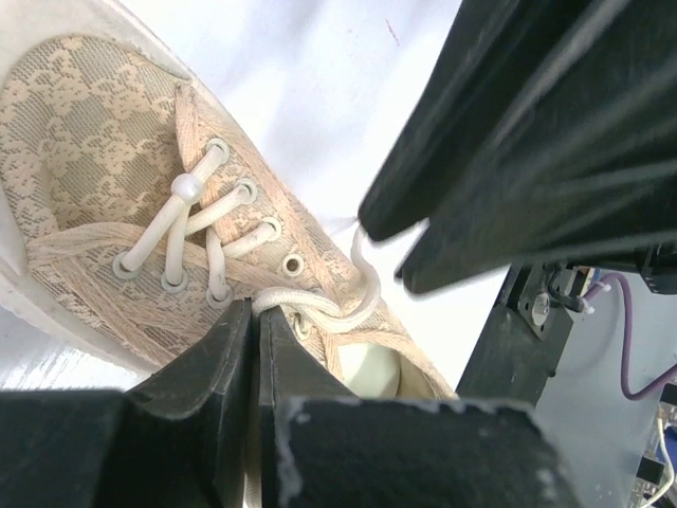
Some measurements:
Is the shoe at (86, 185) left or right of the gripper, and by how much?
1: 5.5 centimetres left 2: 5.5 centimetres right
1: 5.5 centimetres left
